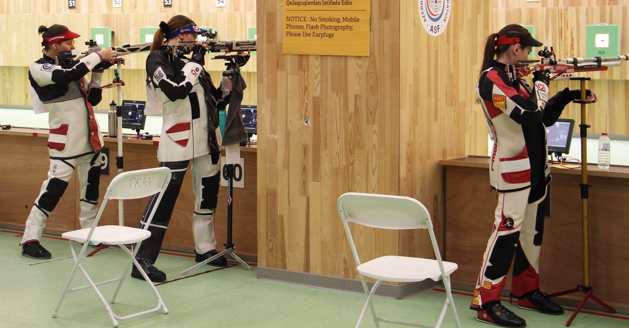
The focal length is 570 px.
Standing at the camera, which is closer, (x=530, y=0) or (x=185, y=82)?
(x=185, y=82)

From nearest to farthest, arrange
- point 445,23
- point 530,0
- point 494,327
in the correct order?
point 494,327 → point 445,23 → point 530,0

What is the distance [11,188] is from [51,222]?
549 mm

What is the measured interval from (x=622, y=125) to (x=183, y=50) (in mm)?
6053

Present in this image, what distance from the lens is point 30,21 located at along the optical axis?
1023cm

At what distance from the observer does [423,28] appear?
3578 mm

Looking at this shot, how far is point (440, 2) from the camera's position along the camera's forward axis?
369 cm

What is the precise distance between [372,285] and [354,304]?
0.20 metres

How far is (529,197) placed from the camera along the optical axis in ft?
10.5

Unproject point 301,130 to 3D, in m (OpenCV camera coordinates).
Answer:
(-0.09, -0.22, 3.74)

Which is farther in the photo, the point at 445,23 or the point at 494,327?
the point at 445,23

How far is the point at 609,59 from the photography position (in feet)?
10.2

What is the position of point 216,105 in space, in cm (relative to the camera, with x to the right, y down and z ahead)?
(-74, -44, 433)

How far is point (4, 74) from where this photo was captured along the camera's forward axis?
10.8 m

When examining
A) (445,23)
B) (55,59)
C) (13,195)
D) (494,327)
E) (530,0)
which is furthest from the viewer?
(530,0)

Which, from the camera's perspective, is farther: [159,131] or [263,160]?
[159,131]

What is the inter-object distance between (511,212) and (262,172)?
165 centimetres

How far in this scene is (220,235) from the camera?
4672mm

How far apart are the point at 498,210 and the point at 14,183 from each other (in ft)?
14.9

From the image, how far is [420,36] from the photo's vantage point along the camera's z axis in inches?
140

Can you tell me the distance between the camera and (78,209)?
5262 millimetres

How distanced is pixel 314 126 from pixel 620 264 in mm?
1967

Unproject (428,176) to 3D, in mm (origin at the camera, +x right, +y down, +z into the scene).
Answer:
(738, 80, 3719)
